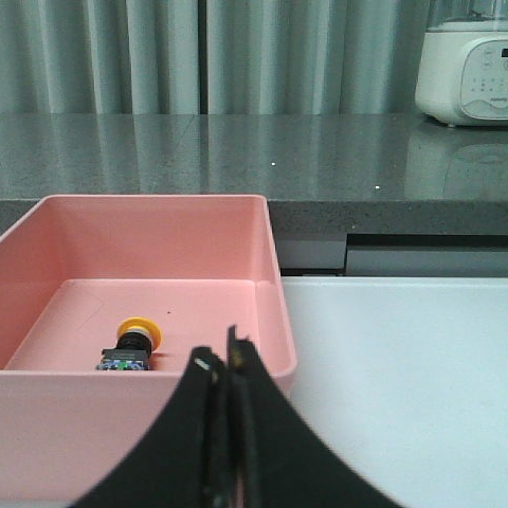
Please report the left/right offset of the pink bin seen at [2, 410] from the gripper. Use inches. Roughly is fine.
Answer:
Seen from the wrist camera, the pink bin seen at [2, 410] is offset from the fingertips by 5 in to the left.
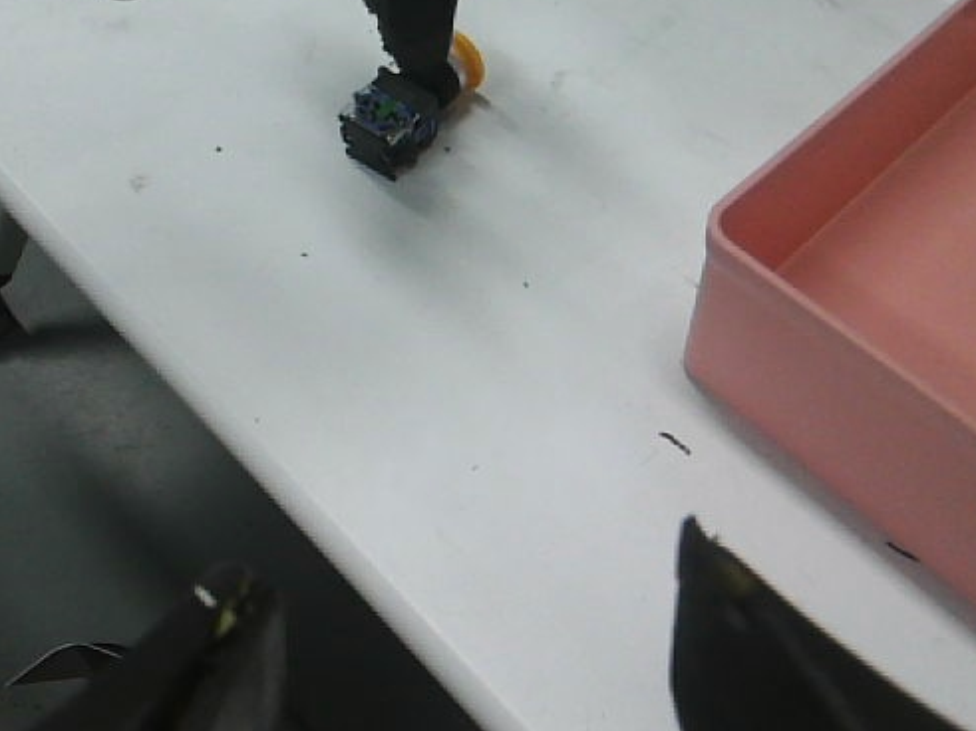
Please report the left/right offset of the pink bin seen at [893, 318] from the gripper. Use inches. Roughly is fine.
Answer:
Seen from the wrist camera, the pink bin seen at [893, 318] is offset from the fingertips by 8 in to the right.
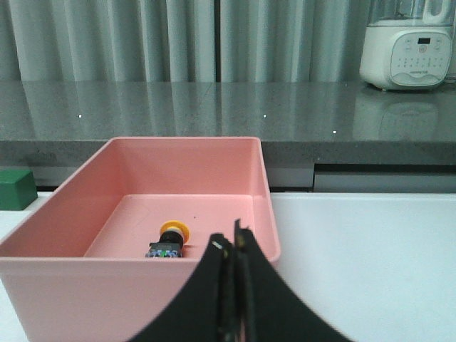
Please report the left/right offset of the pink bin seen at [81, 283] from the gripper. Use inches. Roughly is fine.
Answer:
Seen from the wrist camera, the pink bin seen at [81, 283] is offset from the fingertips by 5 in to the left.
